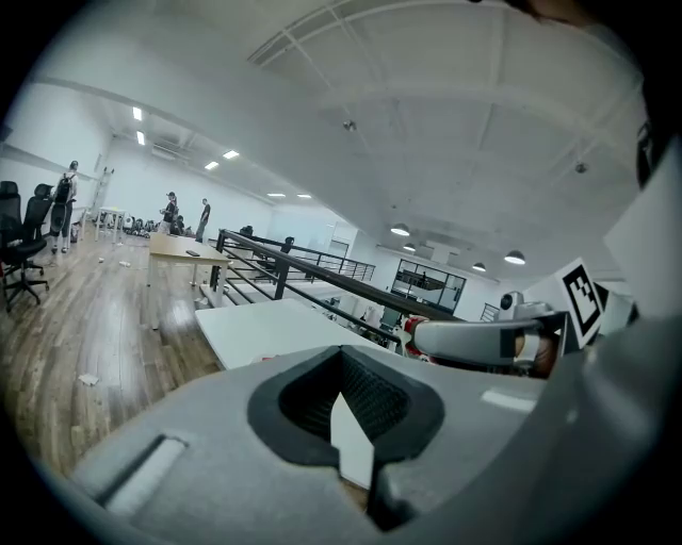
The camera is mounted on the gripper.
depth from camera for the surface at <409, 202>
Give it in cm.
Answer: 477.1 centimetres
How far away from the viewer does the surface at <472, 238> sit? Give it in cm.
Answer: 513.7 centimetres
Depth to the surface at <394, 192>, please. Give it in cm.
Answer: 450.0 centimetres
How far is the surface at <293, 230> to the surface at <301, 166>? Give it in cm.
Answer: 354.9 centimetres
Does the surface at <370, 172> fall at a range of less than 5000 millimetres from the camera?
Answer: yes
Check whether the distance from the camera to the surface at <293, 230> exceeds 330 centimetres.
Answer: yes
